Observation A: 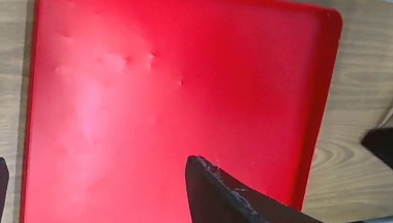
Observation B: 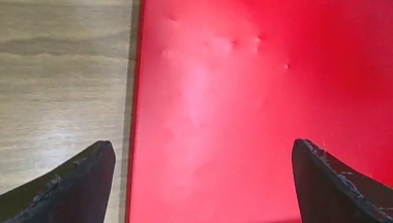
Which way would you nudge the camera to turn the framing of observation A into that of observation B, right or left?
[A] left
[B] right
A
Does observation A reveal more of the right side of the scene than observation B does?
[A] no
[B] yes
B
